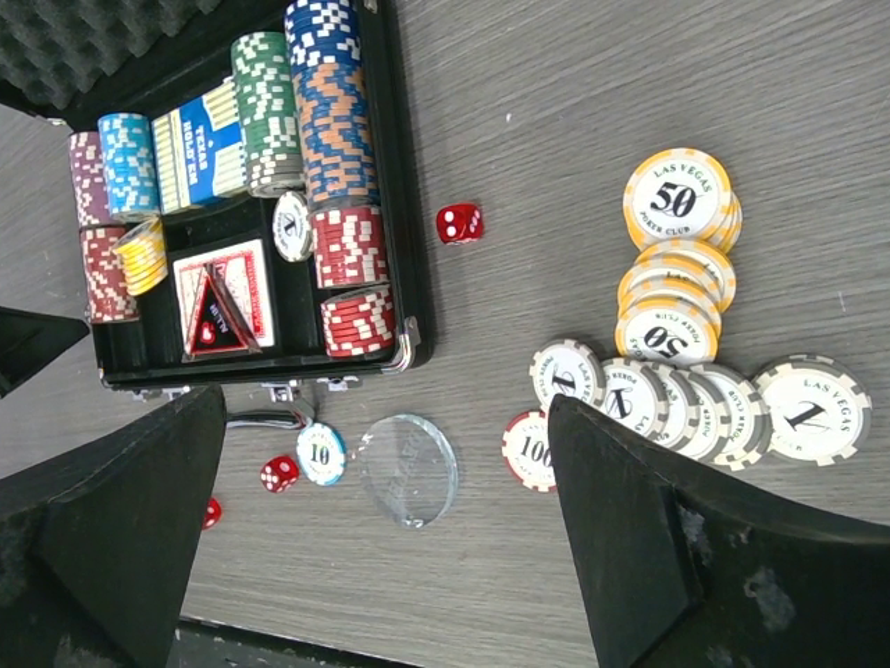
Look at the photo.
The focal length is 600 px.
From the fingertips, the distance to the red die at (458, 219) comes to 16.7 cm.
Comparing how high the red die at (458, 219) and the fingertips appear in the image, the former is higher.
